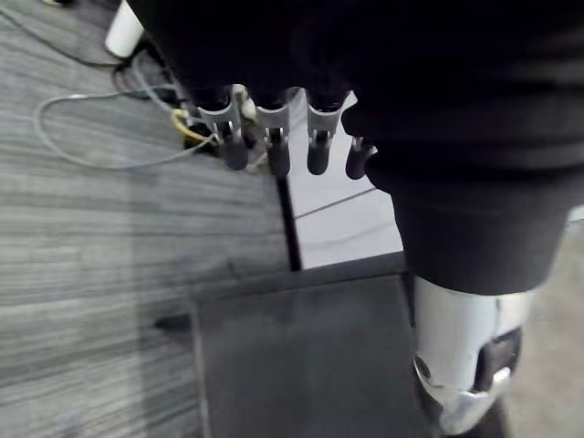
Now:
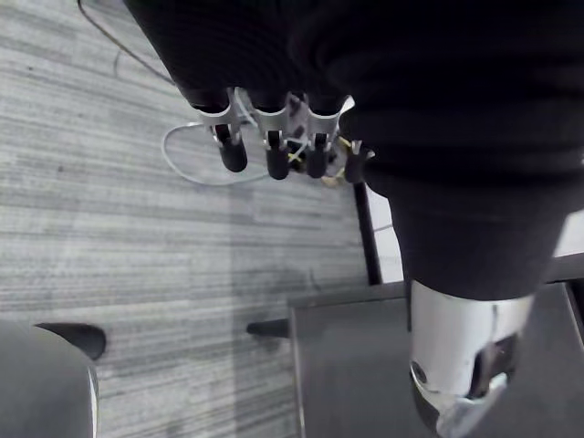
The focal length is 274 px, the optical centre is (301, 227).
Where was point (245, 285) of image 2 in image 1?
[153, 278]
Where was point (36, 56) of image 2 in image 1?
out of view
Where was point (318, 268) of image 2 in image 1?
[237, 257]
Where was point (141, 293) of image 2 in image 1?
[16, 295]
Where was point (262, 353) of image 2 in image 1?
[174, 347]
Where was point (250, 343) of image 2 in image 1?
[159, 339]
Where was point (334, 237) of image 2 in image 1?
[253, 223]
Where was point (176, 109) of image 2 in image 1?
[57, 78]
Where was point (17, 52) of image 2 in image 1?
out of view
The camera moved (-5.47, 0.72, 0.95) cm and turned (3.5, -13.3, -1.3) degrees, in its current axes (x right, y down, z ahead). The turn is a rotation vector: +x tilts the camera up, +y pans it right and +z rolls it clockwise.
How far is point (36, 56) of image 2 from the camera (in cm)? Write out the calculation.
In image 1: out of view, so can't triangulate
Depth by eye ~ 56.1 cm
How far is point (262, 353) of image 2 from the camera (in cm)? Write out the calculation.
In image 1: (174, 347)
Lens distortion: small
Corrected for the turn = (174, 347) rotated by (-3.5, 13.3, 1.3) degrees = (240, 355)
Disparity in x = 240 - 262 = -22 px
Pixels from centre = 240 - 301 = -61 px
Depth = (focal length * move right - pixels from centre * move ahead) / disparity = (274 * (-5.47) - (-61) * 0.95) / (-22) = (-1498.78 - (-57.95)) / (-22) = -1440.83 / (-22) = 65.5 cm
